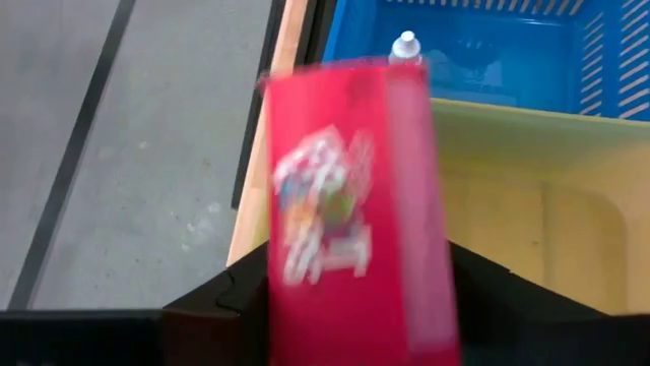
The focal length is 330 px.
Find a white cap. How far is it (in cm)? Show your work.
Position in the image: (404, 51)
Edges: (392, 45), (419, 45)
Apparent size = 419 - 392 = 27 px
Actual size: about 1.4 cm
Distance from the camera = focal length * actual size / apparent size = 330 * 1.4 / 27 = 17.1 cm
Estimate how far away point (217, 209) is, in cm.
109.5
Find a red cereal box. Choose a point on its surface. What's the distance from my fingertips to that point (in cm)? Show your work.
Where the fingertips would meet: at (358, 243), depth: about 11.0 cm
Red cereal box: at (362, 310), depth: about 6.4 cm
Forward = object depth - fingertip depth = 6.4 - 11.0 = -4.6 cm
Right of the fingertips: about -0.3 cm
Down from the fingertips: about 0.5 cm
Straight-line distance = sqrt(forward^2 + right^2 + down^2) = sqrt((-4.6)^2 + (-0.3)^2 + 0.5^2) = 4.6 cm
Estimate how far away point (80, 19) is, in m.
1.413
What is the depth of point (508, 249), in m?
0.177
